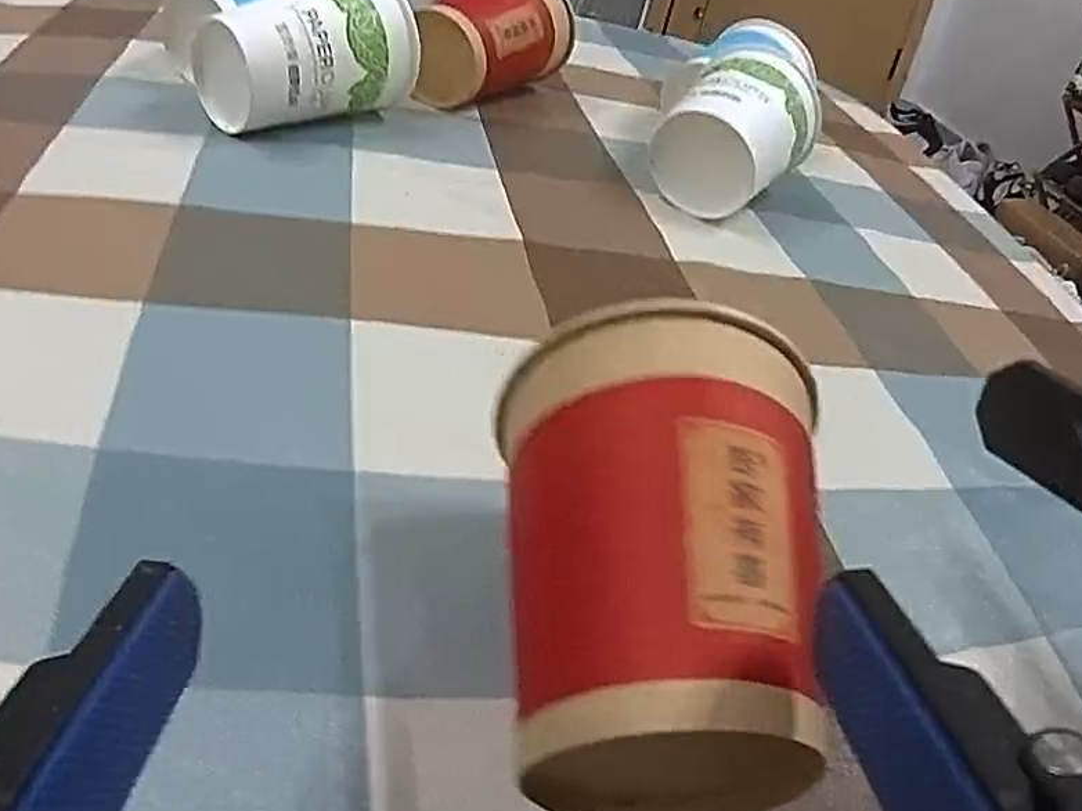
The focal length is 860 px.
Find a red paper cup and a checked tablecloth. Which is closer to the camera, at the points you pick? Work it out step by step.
Red paper cup: pixel (663, 579), depth ≈ 12.8 cm
Checked tablecloth: pixel (278, 330), depth ≈ 26.6 cm
Compare the depths: 12.8 < 26.6
Closer: red paper cup
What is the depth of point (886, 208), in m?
0.498
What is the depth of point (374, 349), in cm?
26.8
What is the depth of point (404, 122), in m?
0.426
